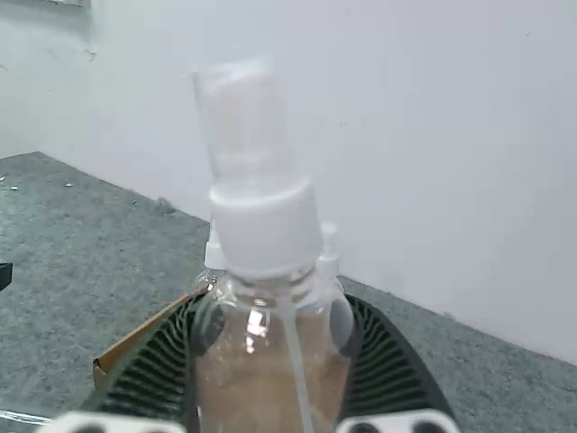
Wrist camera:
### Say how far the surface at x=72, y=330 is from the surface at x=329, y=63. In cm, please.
38.8 cm

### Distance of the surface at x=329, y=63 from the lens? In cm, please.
47.4 cm

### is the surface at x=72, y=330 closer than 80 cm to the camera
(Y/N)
Y

